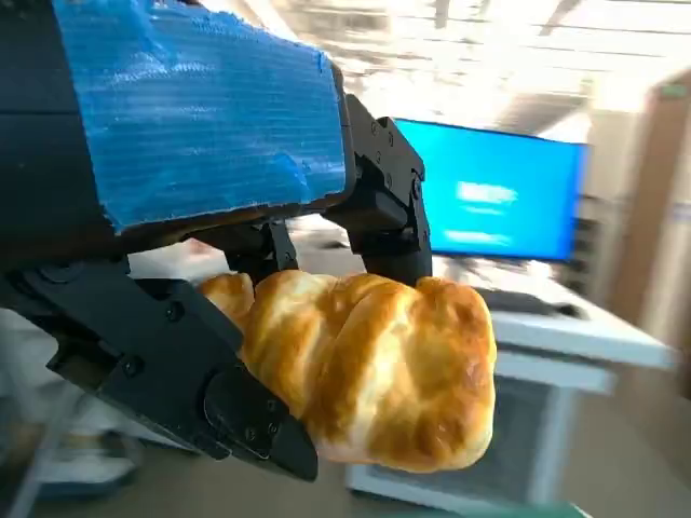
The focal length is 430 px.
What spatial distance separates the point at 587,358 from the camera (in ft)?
3.352

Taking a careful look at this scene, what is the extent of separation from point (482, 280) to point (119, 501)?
1356 mm

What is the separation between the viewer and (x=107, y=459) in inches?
55.67

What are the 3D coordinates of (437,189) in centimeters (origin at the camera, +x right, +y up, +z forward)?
(28.6, 22.1, 129.5)

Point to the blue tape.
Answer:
(193,108)

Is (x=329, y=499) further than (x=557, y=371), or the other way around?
(x=329, y=499)

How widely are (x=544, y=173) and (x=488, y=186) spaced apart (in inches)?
6.92

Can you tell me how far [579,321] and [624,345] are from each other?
0.473 ft

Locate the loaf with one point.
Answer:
(373,366)

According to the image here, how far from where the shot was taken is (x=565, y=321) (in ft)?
3.646

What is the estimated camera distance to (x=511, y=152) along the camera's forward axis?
50.48 inches

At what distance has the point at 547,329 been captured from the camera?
1024 millimetres

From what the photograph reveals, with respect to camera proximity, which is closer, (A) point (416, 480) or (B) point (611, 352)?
(B) point (611, 352)

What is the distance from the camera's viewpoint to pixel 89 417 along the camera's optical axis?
1.471m

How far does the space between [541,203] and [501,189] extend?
13.2 centimetres

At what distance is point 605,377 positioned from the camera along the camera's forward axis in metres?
1.008

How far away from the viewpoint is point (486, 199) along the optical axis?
1.296 meters

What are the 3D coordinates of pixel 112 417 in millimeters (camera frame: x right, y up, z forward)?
(-843, -567, 1529)
